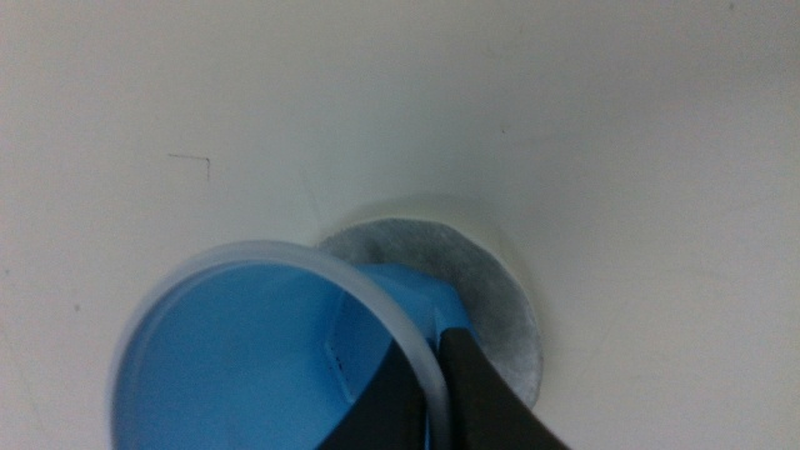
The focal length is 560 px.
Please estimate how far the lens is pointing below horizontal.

approx. 81 deg

